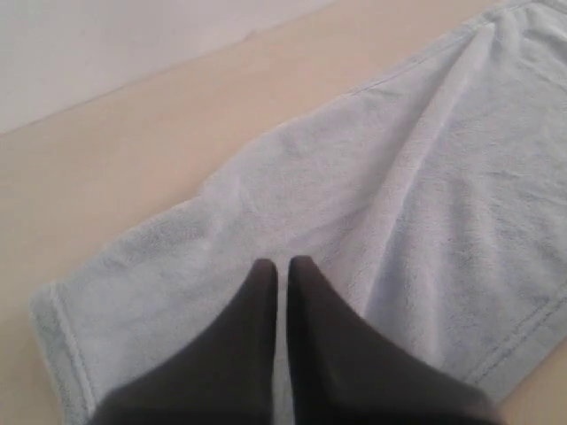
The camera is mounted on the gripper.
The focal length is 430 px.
Prompt: What's the z-distance of pixel (262, 277) from the camera?
1. 67 millimetres
2. 103 millimetres
Response: 2.

Prompt: In this image, is pixel (205, 312) over 700 millimetres away from the camera?
1. No
2. Yes
Response: 1.

Prompt: what depth is pixel (553, 284) at
1. 152 millimetres
2. 70 millimetres
3. 32 millimetres
4. 329 millimetres
Response: 4.

